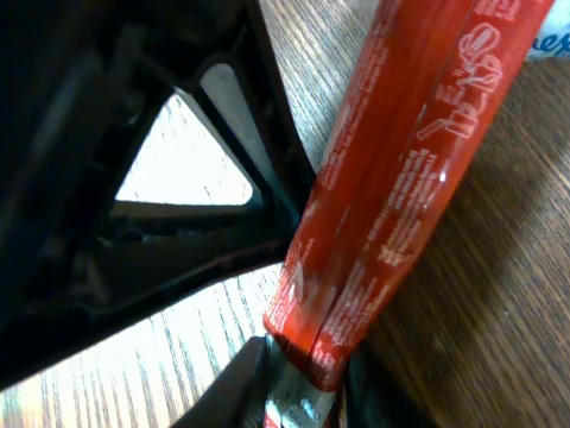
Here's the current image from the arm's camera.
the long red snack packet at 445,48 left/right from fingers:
Right 0.9 inches.
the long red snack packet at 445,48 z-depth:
2.5 inches.
